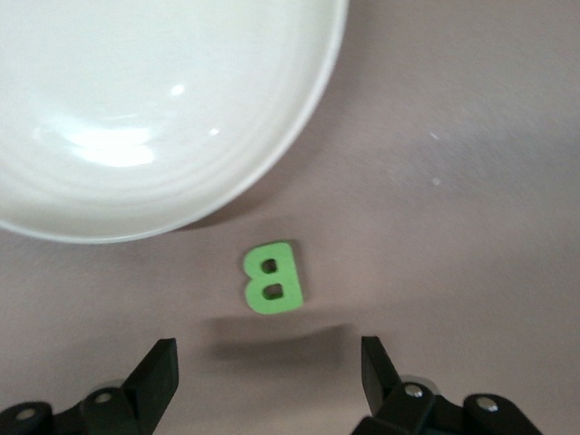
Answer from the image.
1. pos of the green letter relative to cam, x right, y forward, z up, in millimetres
(-9, 165, -33)
